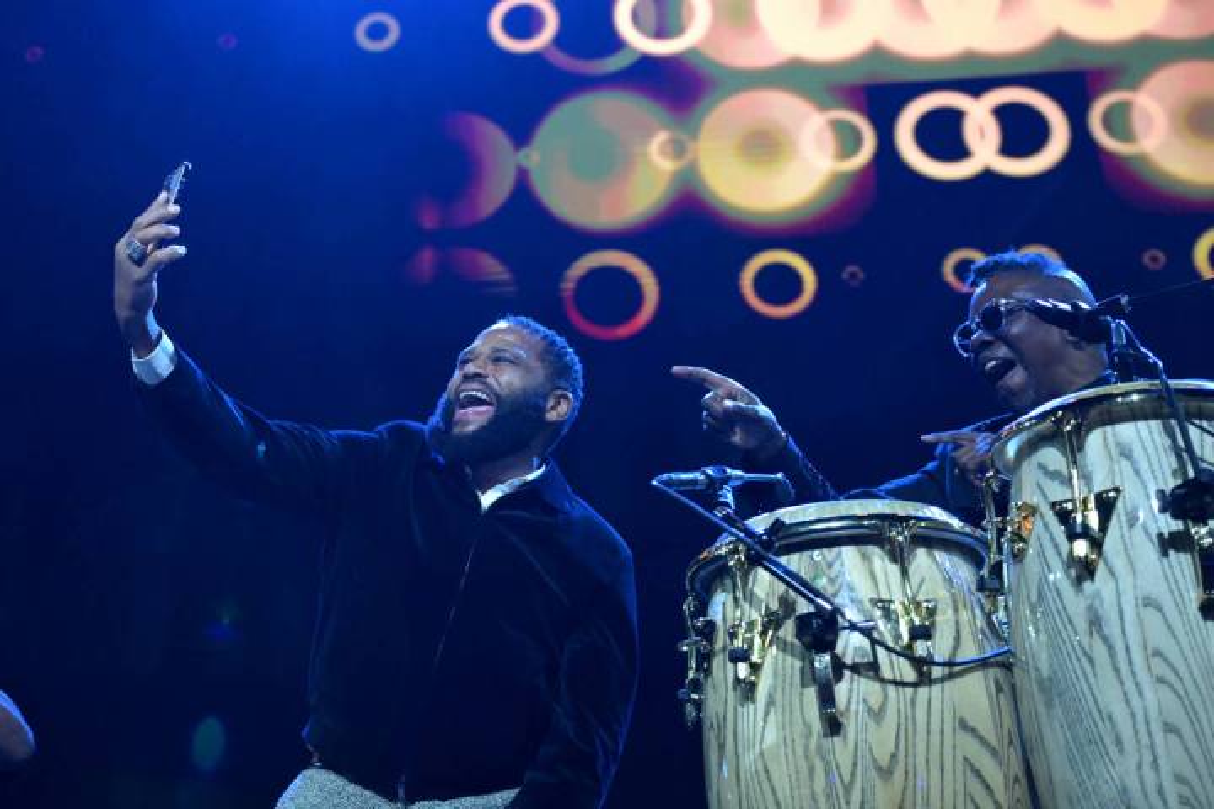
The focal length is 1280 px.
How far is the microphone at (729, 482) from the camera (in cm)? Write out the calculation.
Edge pixels: (661, 485), (781, 474)
Real span parallel to the image plane ≈ 26.2 cm
Span in the image = √((781 − 661)² + (485 − 474)²) = 121 px
Distance from the camera = focal length × real span ÷ span in the image = 1280 × 26.2 ÷ 121 = 277.2 cm
